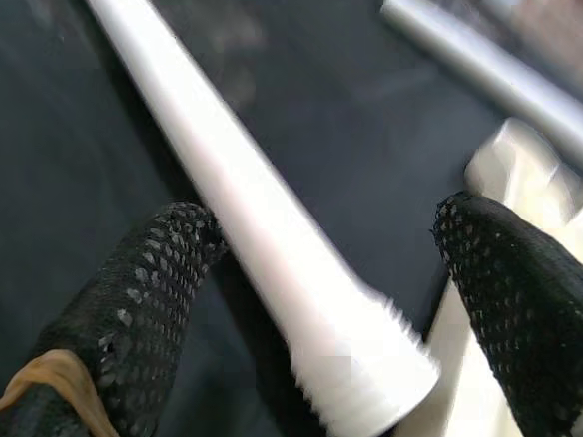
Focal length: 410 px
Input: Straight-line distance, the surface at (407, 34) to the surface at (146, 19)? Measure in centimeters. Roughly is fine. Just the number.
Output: 35
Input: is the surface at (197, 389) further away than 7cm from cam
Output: yes
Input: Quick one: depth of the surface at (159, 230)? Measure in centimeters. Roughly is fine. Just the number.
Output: 8
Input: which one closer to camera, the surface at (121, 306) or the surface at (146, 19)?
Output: surface at (121, 306)
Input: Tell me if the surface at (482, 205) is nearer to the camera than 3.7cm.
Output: no
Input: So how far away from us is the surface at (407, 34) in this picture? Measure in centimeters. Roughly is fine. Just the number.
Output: 48
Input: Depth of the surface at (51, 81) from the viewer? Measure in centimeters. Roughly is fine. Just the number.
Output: 22
